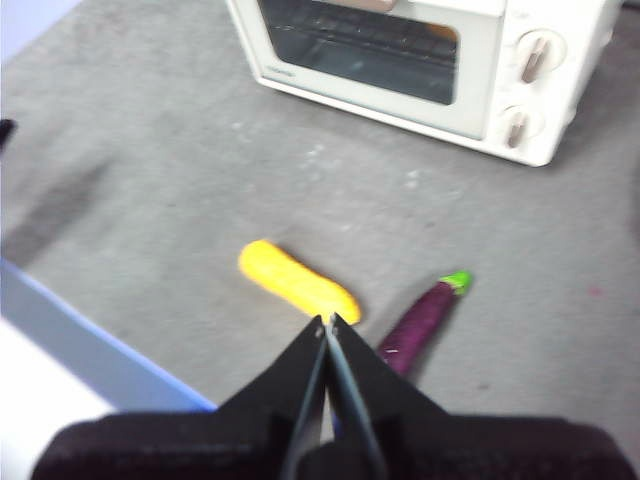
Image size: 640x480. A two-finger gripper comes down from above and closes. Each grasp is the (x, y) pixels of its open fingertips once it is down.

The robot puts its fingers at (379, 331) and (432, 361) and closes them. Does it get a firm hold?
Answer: Yes

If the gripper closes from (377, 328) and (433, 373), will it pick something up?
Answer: Yes

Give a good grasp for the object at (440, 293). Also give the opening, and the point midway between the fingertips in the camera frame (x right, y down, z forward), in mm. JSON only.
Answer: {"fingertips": [[401, 303], [452, 333]], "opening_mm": 51, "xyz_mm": [88, 71, 403]}

